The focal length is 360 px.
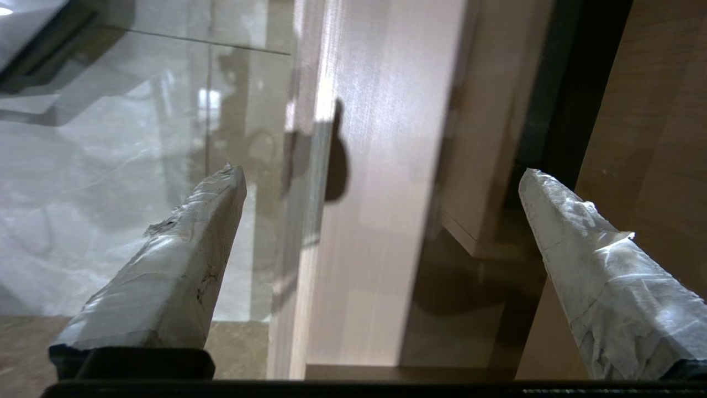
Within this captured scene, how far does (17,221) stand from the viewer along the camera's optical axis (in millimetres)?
673

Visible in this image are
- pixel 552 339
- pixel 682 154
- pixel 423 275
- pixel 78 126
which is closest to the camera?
pixel 682 154

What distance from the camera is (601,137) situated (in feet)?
0.92

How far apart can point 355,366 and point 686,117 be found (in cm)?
48.9

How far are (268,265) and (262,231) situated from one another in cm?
8.0

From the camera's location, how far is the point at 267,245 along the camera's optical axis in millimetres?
752

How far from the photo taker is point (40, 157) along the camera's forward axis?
25.42 inches

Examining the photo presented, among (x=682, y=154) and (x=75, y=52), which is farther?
(x=75, y=52)

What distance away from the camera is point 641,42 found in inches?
9.86

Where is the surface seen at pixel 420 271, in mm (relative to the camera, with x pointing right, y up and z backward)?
(93, -101, -505)

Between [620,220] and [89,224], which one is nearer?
[620,220]

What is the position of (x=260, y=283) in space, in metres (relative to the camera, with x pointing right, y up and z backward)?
(-0.202, -0.182, -0.776)

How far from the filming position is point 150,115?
64.9 cm

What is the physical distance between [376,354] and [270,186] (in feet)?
1.22

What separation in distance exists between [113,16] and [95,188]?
308 mm

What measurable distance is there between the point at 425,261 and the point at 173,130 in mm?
512

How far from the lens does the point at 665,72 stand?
0.751 ft

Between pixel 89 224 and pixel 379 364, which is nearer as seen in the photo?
pixel 379 364

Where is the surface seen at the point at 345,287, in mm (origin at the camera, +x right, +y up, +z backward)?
(-12, -123, -500)

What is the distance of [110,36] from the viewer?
0.60 metres

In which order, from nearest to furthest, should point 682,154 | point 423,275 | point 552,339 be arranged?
point 682,154 < point 552,339 < point 423,275

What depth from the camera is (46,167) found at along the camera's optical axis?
65.2 centimetres

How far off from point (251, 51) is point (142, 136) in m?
0.26
